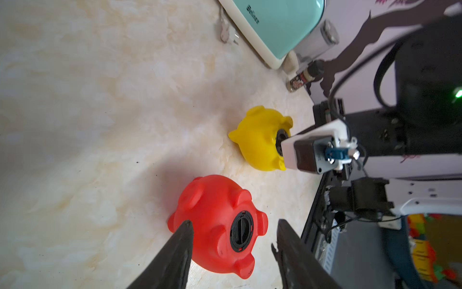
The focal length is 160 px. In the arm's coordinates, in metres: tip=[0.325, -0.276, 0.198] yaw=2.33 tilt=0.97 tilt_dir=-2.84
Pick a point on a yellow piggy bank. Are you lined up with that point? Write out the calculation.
Yellow piggy bank: at (263, 128)
Spot straight below the gripper: (164, 215)
Error right in the picture: about 0.129 m
Error up in the picture: about 0.131 m
Picture right, in the arm's axes = (cos(yaw), sin(yaw)) = (cos(2.33), sin(2.33)) = (-0.688, 0.725)
Picture up, in the arm's axes = (-sin(yaw), cos(yaw)) = (-0.725, -0.688)
Move = error right * picture right + error up * picture up = 0.129 * (-0.688, 0.725) + 0.131 * (-0.725, -0.688) = (-0.184, 0.003) m
New position = tip + move = (0.325, -0.276) + (-0.184, 0.003) = (0.141, -0.273) m
Distance to move = sqrt((-0.184)^2 + 0.003^2) = 0.184 m
Lined up (within 0.02 m)? 0.184 >= 0.02, so no
